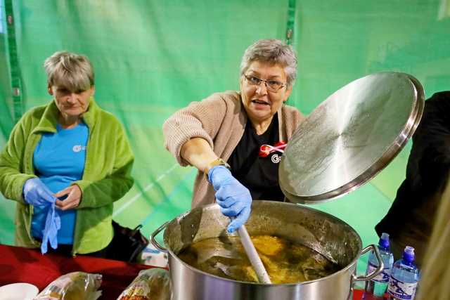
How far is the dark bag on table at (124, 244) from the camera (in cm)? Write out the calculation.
Edge pixels: (112, 239), (147, 245)
Real size ~ 20.7 cm
Size in the image = sqrt((147 - 112)**2 + (245 - 239)**2) = 36 px
Focal length ~ 340 px
Depth = focal length * real size / size in the image = 340 * 20.7 / 36 = 195.5 cm
